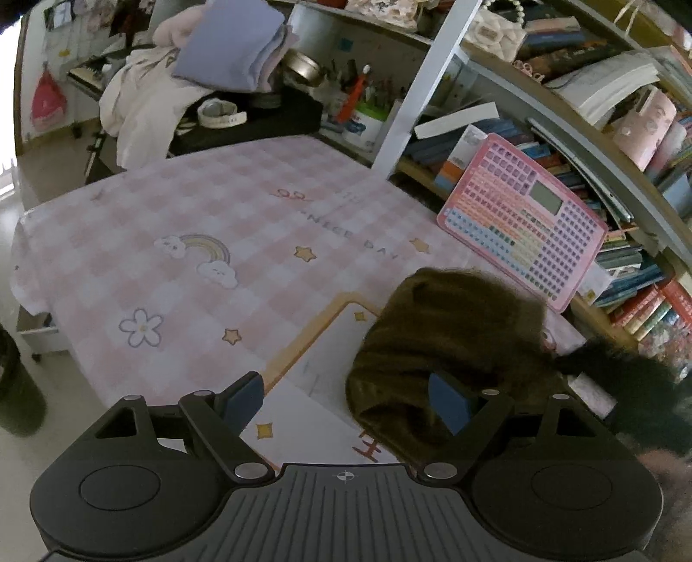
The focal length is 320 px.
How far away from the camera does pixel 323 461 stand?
213 mm

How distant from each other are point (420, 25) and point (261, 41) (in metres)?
0.32

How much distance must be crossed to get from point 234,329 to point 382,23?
25.65 inches

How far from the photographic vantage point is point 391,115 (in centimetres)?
61.5

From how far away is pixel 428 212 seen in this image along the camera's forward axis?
1.920ft

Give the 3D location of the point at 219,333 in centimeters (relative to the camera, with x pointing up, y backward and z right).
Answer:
(-2.9, -25.2, -10.5)

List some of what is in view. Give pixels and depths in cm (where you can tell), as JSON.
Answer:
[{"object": "olive-brown garment", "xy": [450, 342]}, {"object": "pink keyboard toy", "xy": [523, 221], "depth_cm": 52.4}]

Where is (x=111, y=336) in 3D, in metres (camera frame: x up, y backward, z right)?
(-0.030, -0.205, -0.186)

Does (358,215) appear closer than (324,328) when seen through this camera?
No

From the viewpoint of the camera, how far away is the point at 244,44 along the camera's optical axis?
0.43 metres

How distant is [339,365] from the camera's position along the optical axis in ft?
0.92

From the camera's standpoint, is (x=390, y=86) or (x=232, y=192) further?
(x=390, y=86)

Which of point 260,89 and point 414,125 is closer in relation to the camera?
point 260,89

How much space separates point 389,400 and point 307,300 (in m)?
0.13

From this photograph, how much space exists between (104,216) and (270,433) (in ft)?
0.95

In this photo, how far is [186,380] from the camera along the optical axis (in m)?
0.21

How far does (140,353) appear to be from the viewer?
0.683 feet

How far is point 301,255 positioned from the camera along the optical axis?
1.180ft
